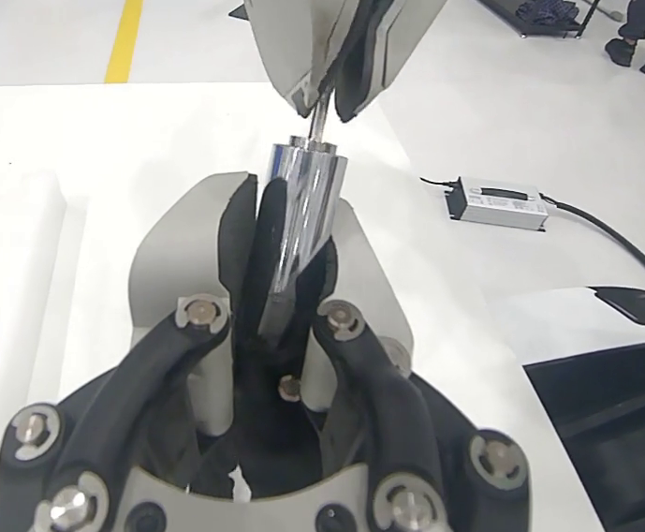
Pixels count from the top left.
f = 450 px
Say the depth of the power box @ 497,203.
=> 145.1 centimetres.
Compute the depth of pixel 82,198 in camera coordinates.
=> 44.5 centimetres.
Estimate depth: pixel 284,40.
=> 8.2 centimetres.
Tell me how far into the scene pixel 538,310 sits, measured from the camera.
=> 83.9 centimetres.
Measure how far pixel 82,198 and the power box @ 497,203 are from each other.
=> 128.4 centimetres.
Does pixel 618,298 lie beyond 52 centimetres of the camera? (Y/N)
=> Y.
